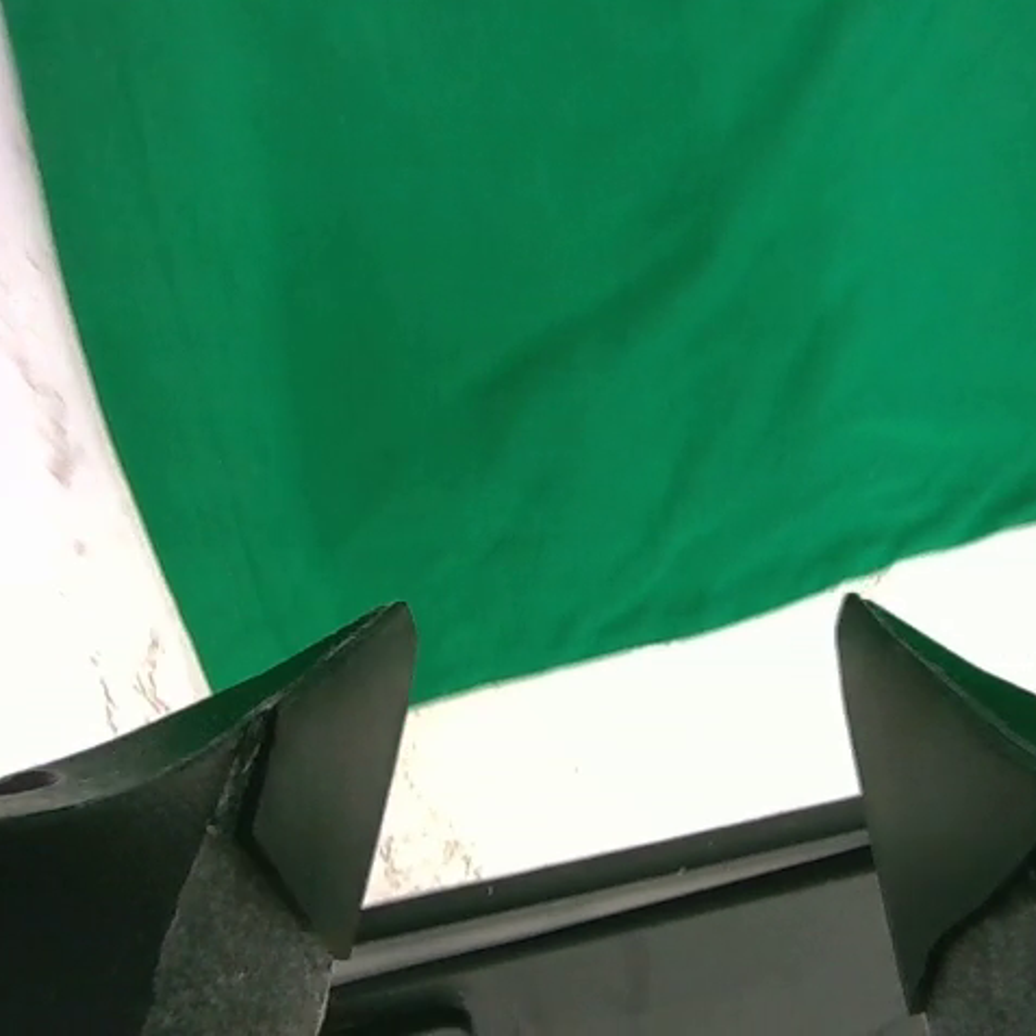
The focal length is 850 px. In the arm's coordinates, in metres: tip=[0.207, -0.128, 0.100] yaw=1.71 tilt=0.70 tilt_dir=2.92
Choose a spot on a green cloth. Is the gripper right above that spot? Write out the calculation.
Green cloth: pixel (580, 324)
Where the gripper would land: (533, 516)
Error right in the picture ≈ 0.013 m
Error up in the picture ≈ 0.051 m
Picture right, in the arm's axes = (cos(yaw), sin(yaw)) = (cos(1.71), sin(1.71)) = (-0.139, 0.990)
Picture up, in the arm's axes = (-sin(yaw), cos(yaw)) = (-0.990, -0.139)
Move = error right × picture right + error up × picture up = 0.013 × (-0.139, 0.990) + 0.051 × (-0.990, -0.139) = (-0.052, 0.006) m
Target = tip + move = (0.207, -0.128) + (-0.052, 0.006) = (0.155, -0.122) m
Distance to move = √((-0.052)² + 0.006²) = 0.052 m
Lined up (within 0.02 m)? 0.052 ≥ 0.02, so no
